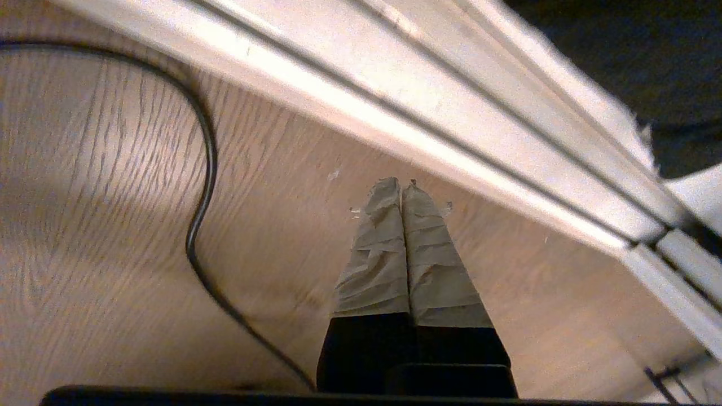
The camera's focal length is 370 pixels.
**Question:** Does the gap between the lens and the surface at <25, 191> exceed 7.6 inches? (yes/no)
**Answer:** yes

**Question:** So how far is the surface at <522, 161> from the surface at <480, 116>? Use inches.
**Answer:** 3

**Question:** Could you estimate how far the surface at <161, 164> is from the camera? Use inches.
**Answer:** 13

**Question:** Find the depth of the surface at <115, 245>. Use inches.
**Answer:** 15

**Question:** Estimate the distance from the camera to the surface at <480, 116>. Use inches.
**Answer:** 13

